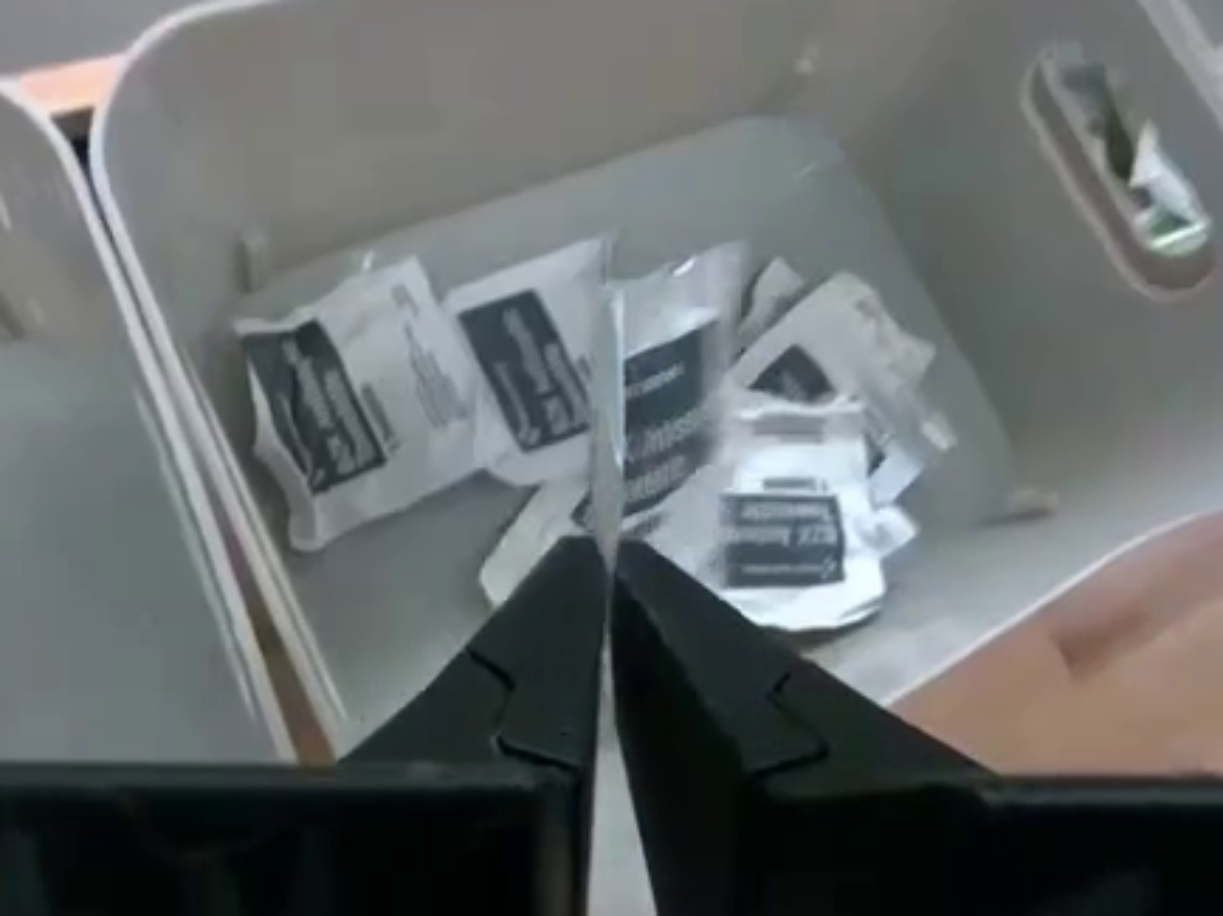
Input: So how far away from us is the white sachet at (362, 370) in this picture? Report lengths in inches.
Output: 7.7 in
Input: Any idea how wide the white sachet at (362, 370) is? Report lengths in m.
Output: 0.050 m
